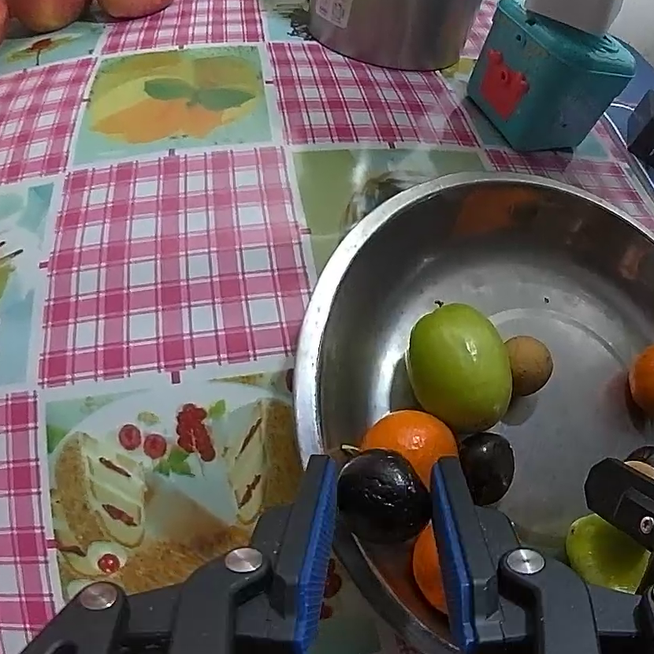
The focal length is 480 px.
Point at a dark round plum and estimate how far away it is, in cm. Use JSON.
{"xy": [384, 496], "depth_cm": 11.0}
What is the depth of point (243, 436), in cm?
17.1
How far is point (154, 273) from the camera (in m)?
0.191
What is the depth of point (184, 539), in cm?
15.0
